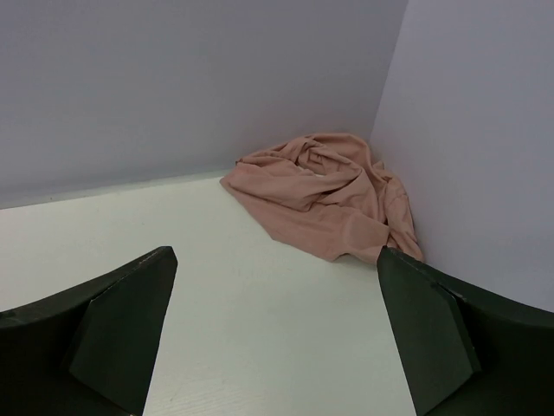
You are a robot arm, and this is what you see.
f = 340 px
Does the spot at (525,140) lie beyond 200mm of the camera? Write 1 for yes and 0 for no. 1
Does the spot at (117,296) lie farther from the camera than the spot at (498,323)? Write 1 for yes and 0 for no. 1
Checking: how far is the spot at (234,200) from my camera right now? The camera is 688mm from the spot at (234,200).
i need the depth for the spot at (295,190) Depth: 639mm.
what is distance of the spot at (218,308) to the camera Estimated at 556mm.
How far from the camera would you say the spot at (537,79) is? 352mm or so.
